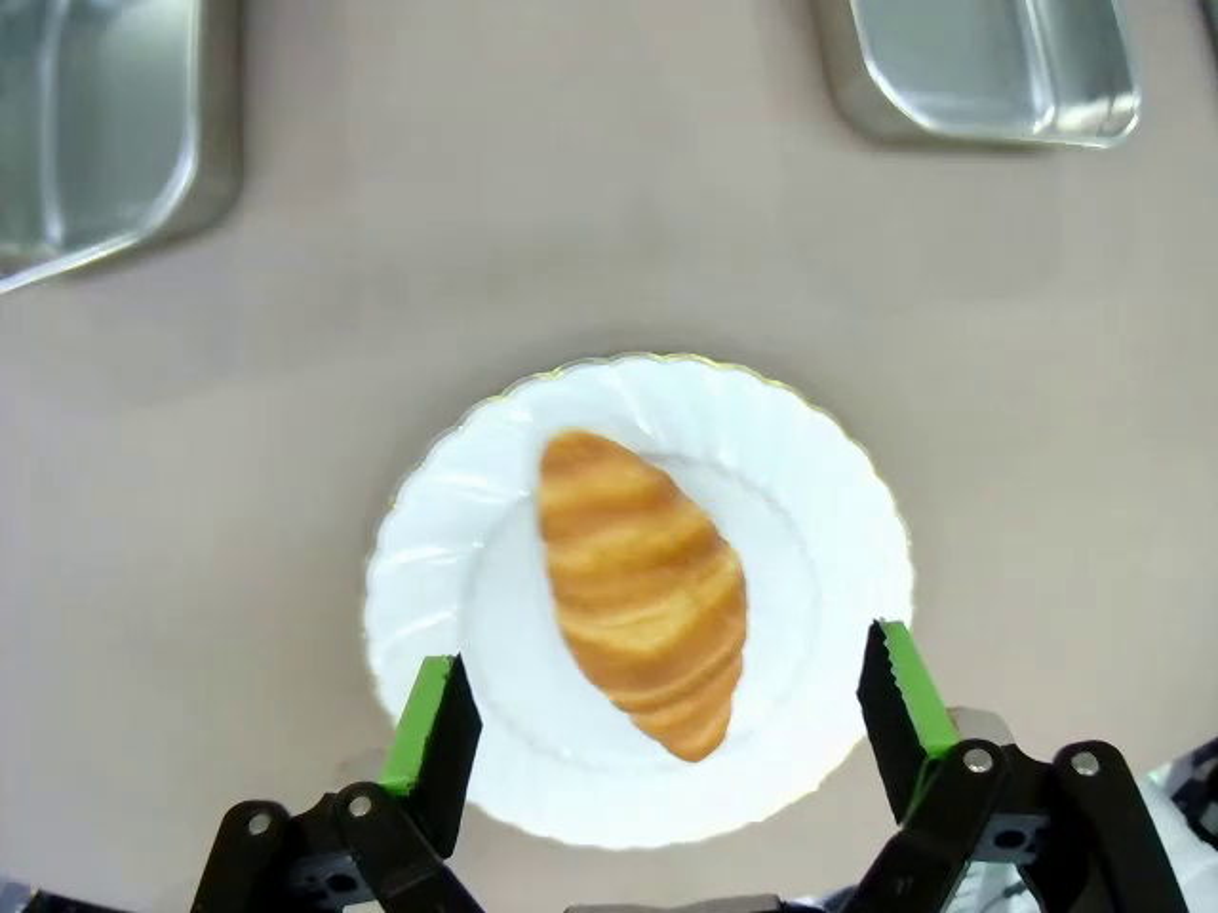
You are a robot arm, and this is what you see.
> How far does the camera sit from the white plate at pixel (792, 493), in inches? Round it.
10 in
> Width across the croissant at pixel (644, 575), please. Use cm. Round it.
7 cm
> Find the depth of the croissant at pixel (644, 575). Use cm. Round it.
23 cm
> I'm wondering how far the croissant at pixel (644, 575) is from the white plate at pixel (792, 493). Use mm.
71 mm
